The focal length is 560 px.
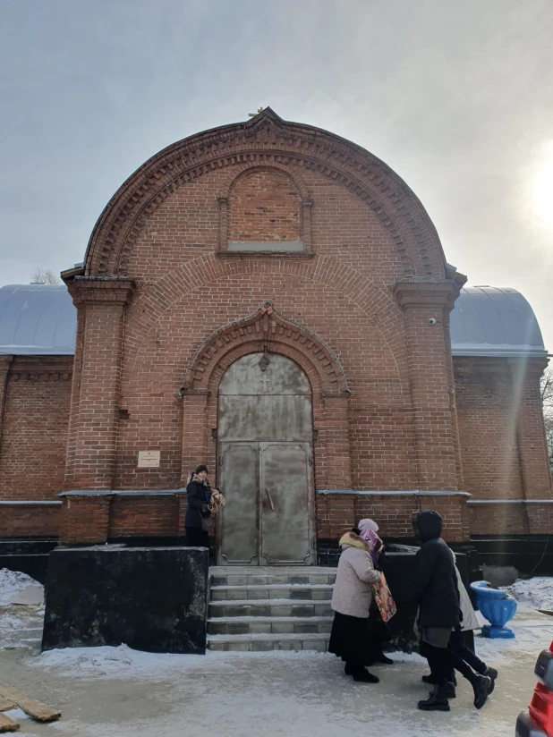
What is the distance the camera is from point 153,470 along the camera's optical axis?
8.99 meters

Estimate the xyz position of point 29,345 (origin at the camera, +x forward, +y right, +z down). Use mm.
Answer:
(14172, -6287, -580)

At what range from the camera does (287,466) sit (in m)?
9.19

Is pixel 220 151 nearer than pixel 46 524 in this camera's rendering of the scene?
Yes

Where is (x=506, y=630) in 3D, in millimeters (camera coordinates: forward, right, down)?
(7477, 3089, 3509)

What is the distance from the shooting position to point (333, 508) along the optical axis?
8852 millimetres

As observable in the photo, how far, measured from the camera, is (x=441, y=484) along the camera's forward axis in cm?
901

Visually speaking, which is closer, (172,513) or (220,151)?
(172,513)

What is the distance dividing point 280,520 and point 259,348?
2895 millimetres

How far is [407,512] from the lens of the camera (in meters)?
8.95

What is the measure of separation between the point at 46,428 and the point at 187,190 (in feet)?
22.3

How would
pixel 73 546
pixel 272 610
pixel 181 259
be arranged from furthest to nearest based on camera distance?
pixel 181 259
pixel 73 546
pixel 272 610

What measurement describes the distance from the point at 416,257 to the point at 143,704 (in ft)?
26.6

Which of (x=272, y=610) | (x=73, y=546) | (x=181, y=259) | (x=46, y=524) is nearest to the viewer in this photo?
(x=272, y=610)

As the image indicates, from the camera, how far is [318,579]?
299 inches

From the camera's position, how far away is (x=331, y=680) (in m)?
5.54

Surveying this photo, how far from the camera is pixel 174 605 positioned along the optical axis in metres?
6.61

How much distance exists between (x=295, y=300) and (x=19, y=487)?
26.5 feet

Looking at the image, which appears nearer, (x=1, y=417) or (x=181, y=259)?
(x=181, y=259)

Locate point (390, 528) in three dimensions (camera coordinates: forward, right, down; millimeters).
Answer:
(8883, 1817, 2544)

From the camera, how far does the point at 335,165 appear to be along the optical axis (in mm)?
10594

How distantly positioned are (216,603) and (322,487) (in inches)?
105

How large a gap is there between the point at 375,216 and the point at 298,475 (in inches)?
197
